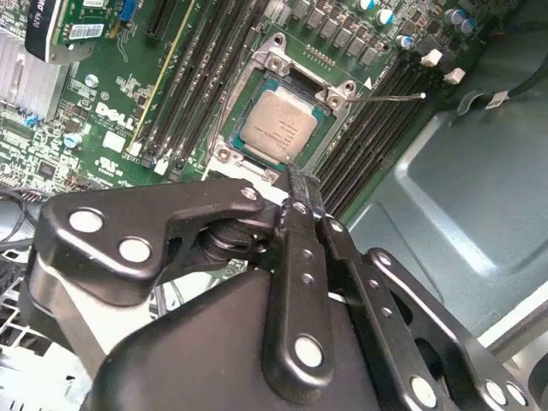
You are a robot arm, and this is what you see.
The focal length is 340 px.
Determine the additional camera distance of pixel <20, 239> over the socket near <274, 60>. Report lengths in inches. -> 2.0 in.
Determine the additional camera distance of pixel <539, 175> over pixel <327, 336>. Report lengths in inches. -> 3.4 in.
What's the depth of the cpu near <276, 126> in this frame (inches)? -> 9.2 in.
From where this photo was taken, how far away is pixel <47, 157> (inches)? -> 9.7 in.
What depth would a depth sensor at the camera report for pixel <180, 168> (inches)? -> 9.4 in.
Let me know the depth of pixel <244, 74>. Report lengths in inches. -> 8.8 in.
